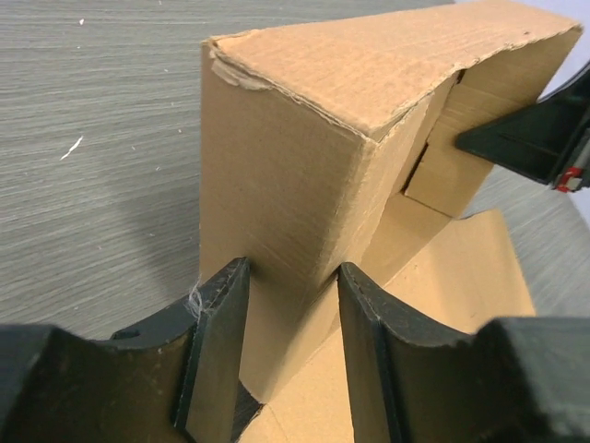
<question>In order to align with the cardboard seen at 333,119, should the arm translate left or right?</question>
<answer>Right</answer>
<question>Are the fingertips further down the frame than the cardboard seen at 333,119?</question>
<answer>Yes</answer>
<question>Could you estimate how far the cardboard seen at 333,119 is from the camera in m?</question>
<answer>0.093 m</answer>
